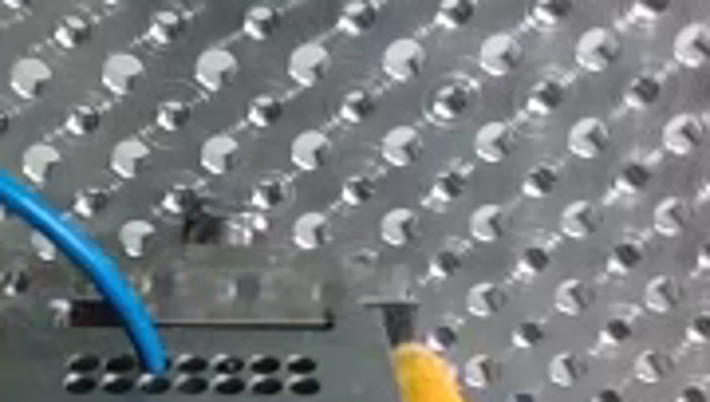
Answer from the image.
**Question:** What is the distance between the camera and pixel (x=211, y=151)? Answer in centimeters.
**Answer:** ~26.2 centimeters

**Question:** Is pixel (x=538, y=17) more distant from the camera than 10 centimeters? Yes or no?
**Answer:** Yes

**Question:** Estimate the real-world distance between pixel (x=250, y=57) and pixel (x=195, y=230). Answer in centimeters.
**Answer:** ~4.3 centimeters

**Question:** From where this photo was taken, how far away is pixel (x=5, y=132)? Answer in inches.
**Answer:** ~10.0 inches

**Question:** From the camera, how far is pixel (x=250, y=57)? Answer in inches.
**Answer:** ~10.0 inches

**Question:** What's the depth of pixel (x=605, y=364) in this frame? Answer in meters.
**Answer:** ~0.299 meters

